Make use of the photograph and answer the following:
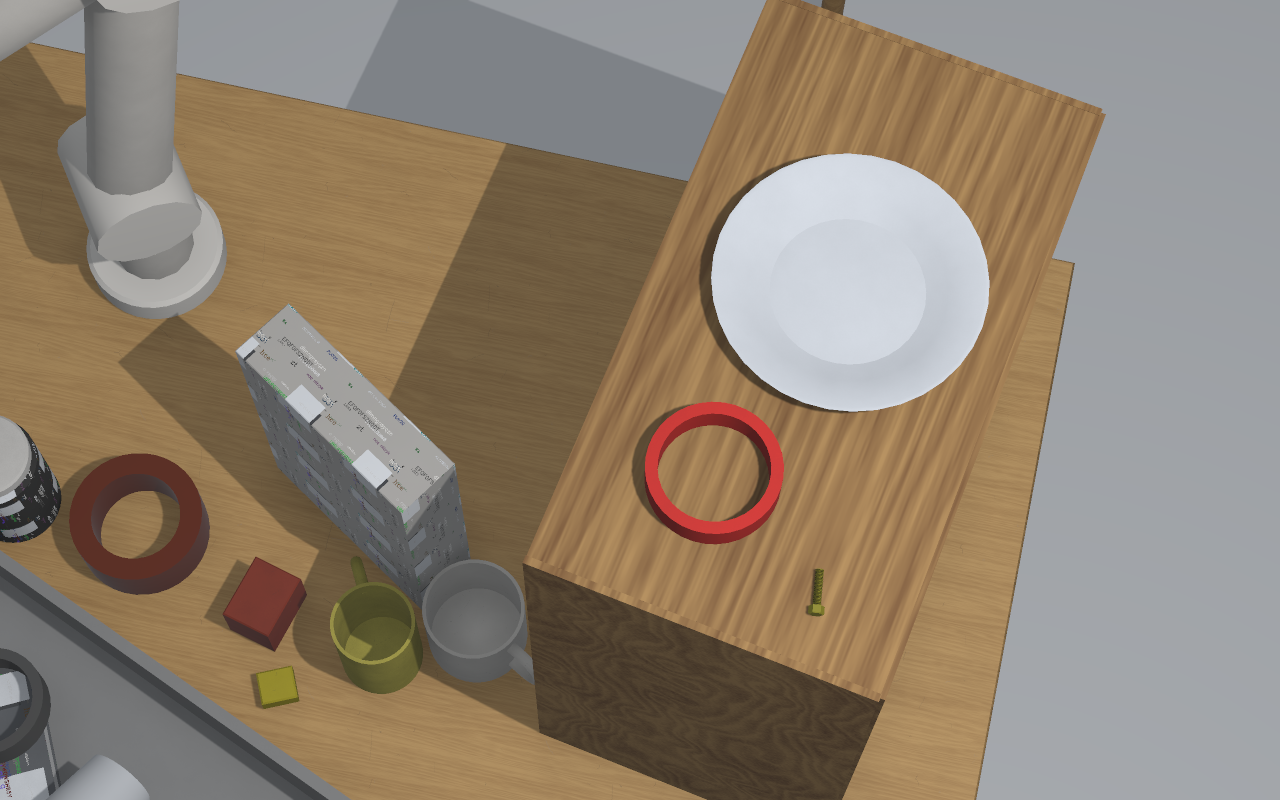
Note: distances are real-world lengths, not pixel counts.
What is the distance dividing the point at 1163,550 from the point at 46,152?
1.452 meters

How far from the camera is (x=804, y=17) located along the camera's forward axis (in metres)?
1.918

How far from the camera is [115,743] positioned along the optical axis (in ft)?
7.396

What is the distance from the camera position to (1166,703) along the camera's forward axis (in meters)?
3.131

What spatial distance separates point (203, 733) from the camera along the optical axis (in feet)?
7.409

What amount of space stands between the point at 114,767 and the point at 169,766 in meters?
0.095

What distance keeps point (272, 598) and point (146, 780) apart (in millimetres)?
186

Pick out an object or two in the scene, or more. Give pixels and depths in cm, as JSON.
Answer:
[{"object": "bolt", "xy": [817, 594], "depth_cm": 176.6}]

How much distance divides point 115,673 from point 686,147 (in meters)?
1.323

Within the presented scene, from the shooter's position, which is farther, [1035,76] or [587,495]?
[1035,76]

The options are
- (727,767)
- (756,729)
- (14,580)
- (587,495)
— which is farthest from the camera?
(14,580)

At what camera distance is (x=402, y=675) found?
224.1 cm

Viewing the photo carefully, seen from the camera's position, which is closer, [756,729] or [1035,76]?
[756,729]

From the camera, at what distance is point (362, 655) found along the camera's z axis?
2282 millimetres

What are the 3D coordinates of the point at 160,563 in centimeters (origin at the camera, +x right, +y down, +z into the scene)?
(-40.8, 13.9, 226.1)

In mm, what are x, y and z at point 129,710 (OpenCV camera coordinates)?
(-434, 264, 2264)

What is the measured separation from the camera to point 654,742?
6.969 feet

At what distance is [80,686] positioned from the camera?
7.449 feet
